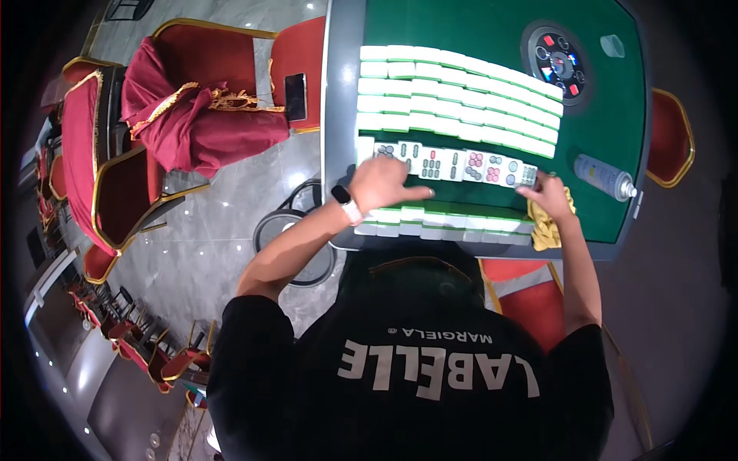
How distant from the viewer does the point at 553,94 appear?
0.293 m

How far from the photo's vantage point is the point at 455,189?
0.452 metres

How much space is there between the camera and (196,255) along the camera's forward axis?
153.0 cm

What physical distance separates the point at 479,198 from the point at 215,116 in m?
0.646

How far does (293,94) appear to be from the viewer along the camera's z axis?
639 millimetres

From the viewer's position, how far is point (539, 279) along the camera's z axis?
4.954ft

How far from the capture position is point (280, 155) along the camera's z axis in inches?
46.25

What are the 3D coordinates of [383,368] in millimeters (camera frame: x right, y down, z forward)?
(6, 124, 192)

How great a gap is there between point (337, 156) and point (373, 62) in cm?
18.8

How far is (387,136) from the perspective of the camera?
40.6 centimetres

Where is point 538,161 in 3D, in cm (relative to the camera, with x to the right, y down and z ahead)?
(34.3, -15.2, 40.1)

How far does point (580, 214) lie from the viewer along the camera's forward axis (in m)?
0.454

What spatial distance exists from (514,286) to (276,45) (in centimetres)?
210.5

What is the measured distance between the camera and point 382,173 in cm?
33.7

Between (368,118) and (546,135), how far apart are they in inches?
13.21

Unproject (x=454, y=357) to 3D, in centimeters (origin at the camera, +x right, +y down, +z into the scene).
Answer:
(8.1, 12.9, 21.3)

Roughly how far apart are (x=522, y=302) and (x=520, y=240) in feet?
1.816

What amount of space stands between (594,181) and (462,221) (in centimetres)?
35.5
